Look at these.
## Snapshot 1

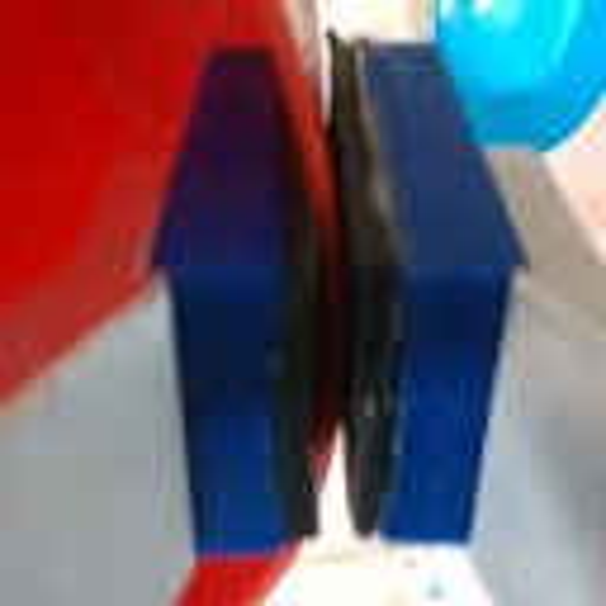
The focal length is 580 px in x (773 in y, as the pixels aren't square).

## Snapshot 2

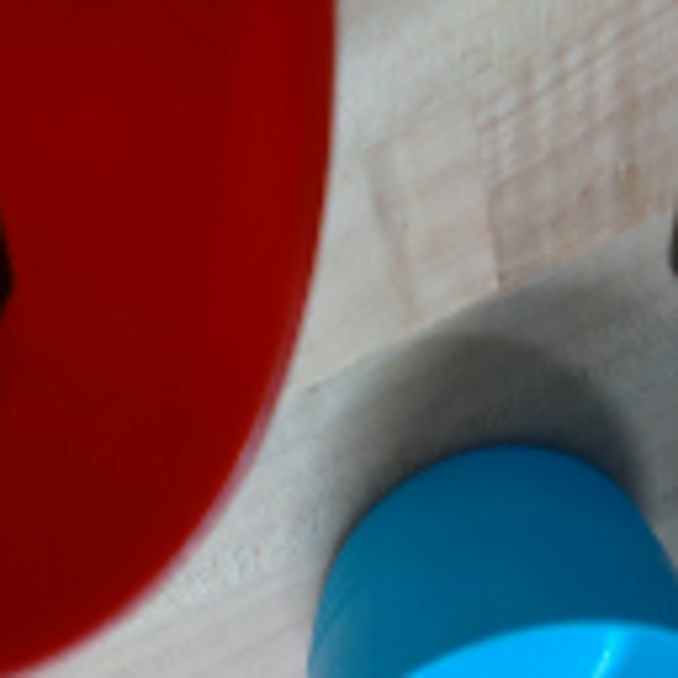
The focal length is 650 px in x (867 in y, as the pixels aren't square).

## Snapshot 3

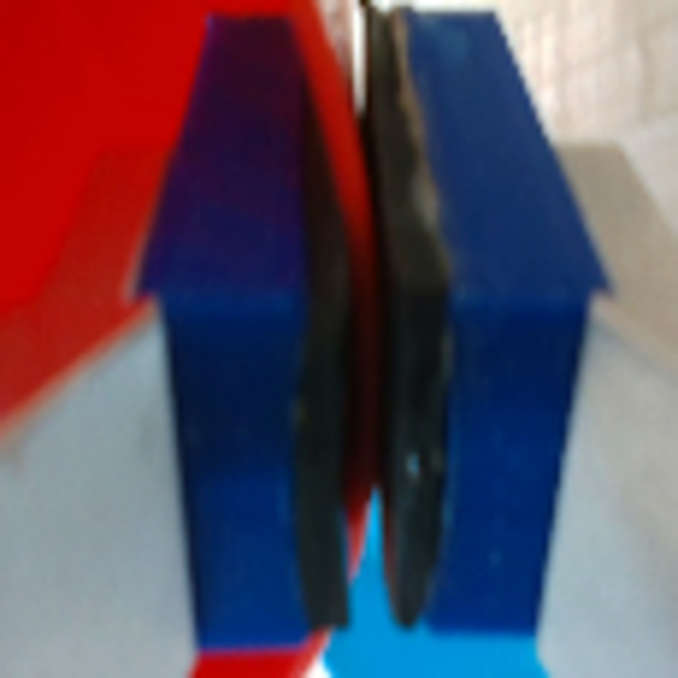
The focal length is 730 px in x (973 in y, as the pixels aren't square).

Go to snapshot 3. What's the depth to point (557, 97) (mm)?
240
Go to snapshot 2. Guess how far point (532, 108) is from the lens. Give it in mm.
113
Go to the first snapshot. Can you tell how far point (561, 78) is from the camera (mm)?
374
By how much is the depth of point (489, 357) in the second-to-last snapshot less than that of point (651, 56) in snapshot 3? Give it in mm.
107
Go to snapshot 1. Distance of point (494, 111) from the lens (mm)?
376
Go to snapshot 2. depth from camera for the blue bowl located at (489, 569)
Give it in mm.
120
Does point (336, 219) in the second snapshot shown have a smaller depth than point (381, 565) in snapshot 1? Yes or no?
yes
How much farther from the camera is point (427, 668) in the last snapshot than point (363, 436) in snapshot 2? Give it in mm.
128
